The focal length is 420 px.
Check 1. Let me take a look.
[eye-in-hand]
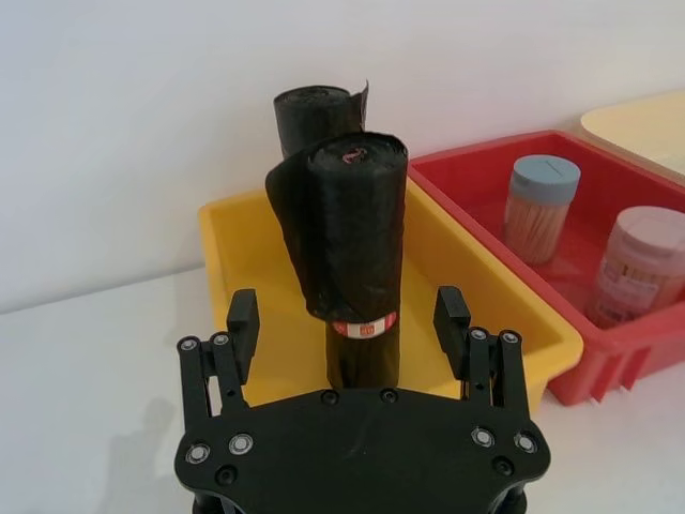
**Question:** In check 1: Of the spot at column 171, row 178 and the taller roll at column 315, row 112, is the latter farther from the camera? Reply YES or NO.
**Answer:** NO

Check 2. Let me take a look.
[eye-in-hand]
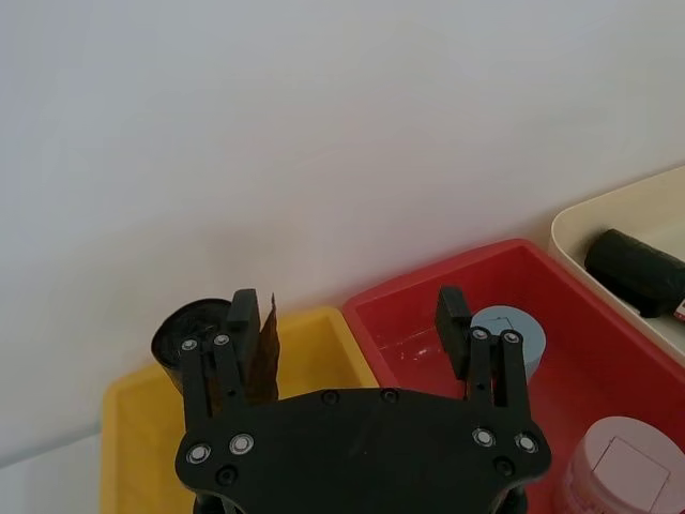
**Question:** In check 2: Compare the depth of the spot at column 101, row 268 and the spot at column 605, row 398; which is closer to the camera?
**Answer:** the spot at column 101, row 268

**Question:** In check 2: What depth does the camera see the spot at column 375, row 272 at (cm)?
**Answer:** Maybe 37.5 centimetres.

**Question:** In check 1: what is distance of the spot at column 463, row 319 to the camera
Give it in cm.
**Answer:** Maybe 15.8 centimetres.

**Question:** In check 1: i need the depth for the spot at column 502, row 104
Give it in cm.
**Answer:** Estimated at 45.6 centimetres.

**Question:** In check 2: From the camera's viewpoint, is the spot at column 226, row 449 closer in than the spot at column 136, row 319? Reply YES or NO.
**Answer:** YES

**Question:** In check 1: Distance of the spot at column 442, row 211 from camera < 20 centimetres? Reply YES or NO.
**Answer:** NO

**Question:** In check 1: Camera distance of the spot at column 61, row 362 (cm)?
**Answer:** Somewhere near 31.9 centimetres.

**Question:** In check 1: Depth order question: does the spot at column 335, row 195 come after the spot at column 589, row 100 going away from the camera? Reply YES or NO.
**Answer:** NO

